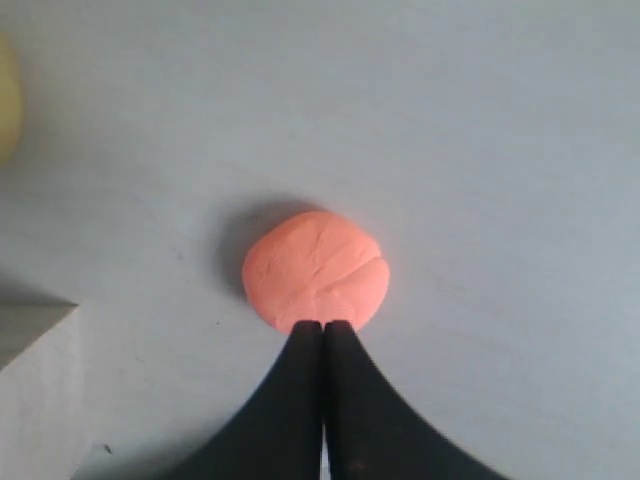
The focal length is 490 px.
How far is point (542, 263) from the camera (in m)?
0.183
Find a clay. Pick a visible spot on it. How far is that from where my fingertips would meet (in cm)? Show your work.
Where the fingertips would meet: at (324, 358), depth ≈ 12.0 cm
Clay: at (318, 269), depth ≈ 17.0 cm
Ahead = object depth − fingertip depth = 17.0 − 12.0 = 5.0 cm
Right of the fingertips ≈ -0.2 cm
Down from the fingertips ≈ -1.7 cm
Straight-line distance = √(ahead² + right² + down²) = √(5.0² + (-0.2)² + (-1.7)²) = 5.3 cm
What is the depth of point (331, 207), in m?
0.180
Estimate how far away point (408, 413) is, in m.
0.077
